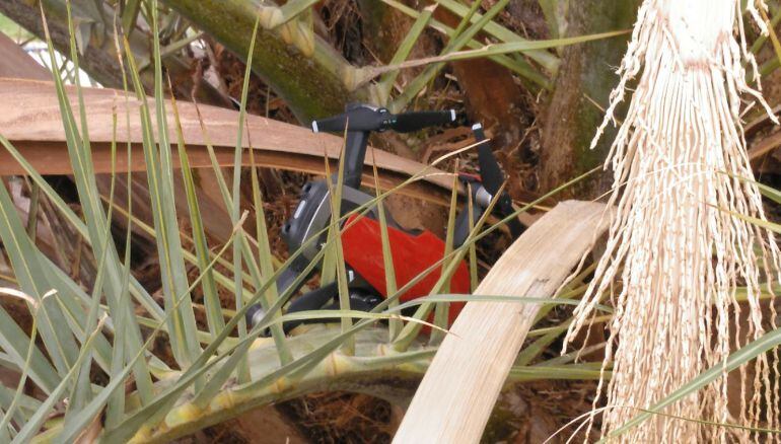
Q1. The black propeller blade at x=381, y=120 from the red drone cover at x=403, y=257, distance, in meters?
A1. Roughly 0.126 m

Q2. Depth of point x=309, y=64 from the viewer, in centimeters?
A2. Roughly 133.8 cm

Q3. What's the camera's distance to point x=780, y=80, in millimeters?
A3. Roughly 1345 mm

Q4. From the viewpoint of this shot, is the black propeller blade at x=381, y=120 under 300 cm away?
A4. Yep

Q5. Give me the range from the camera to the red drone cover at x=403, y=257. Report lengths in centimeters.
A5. Roughly 128.6 cm

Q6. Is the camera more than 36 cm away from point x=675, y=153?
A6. Yep

